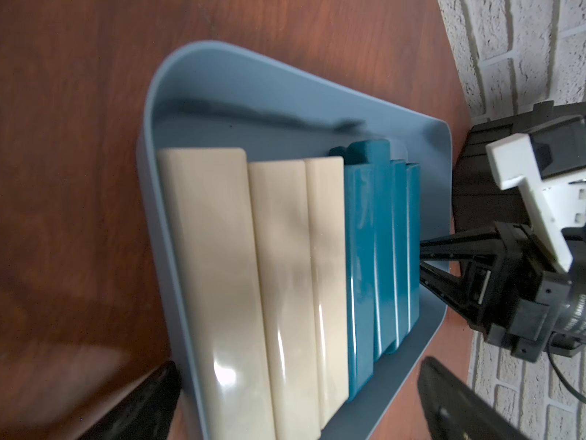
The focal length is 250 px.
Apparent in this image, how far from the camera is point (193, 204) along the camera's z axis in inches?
2.92

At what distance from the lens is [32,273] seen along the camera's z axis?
77 millimetres

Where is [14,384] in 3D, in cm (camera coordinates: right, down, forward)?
(-8.2, 4.5, 7.5)

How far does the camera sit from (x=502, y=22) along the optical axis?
0.35 meters

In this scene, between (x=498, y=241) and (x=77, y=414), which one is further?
(x=498, y=241)

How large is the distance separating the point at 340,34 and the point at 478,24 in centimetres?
34.3

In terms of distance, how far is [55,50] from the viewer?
0.08m

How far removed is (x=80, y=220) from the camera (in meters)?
0.08

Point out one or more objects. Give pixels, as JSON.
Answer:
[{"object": "light blue storage box", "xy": [241, 126]}]

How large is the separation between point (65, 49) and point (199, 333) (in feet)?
0.30

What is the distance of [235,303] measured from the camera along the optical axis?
0.09 metres

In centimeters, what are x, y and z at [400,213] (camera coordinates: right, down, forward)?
(7.9, -0.4, 17.6)

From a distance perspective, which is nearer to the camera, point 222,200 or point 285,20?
point 222,200

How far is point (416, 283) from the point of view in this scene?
204 millimetres

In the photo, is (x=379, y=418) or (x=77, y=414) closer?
(x=77, y=414)

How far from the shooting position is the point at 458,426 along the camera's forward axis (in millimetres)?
69

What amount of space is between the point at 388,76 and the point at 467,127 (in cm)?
32.8

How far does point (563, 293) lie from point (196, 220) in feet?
0.72
